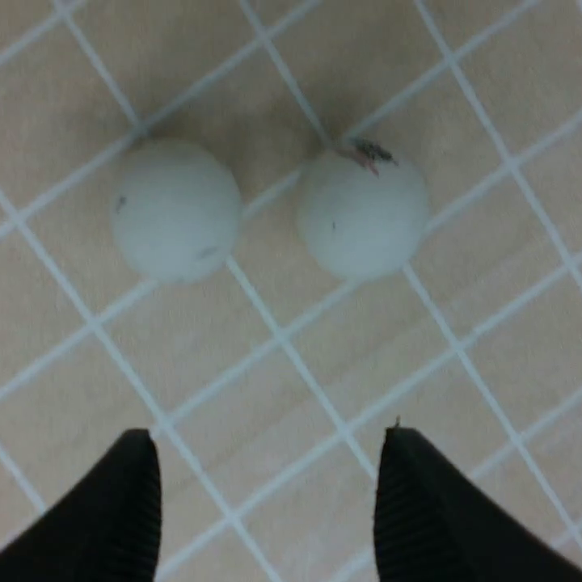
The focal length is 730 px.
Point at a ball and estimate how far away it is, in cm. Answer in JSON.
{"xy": [179, 199], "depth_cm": 19.7}
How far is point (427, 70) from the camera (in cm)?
23.9
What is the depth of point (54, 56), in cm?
22.5
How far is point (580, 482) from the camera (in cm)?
26.2
